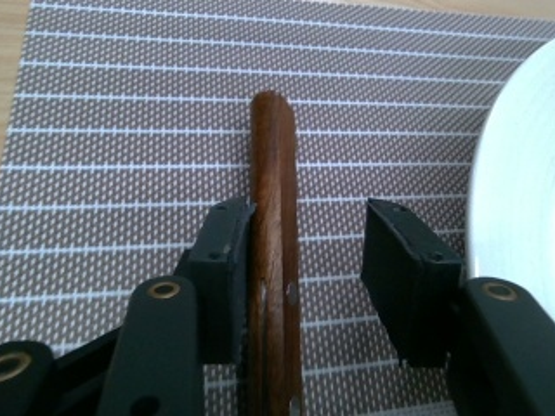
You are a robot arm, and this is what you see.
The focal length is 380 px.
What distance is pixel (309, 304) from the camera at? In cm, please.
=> 11.4 centimeters.
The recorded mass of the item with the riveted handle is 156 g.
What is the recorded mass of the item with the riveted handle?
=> 156 g
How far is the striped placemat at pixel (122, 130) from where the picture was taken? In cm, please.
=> 12.3 centimeters.
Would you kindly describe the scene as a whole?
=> A woven placemat with pale stripes covers most of a light wooden surface, and a brown wooden handle with metal rivets lies on it. Two black gripper fingers reach in from the bottom of the view, one on either side of the handle. Part of a round white object is visible at the right edge.
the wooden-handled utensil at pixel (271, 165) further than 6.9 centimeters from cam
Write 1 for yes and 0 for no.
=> 1
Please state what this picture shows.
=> The picture shows a brown wooden handle lying on a striped woven placemat between the black fingers of a gripper, with part of a round white object at the right.
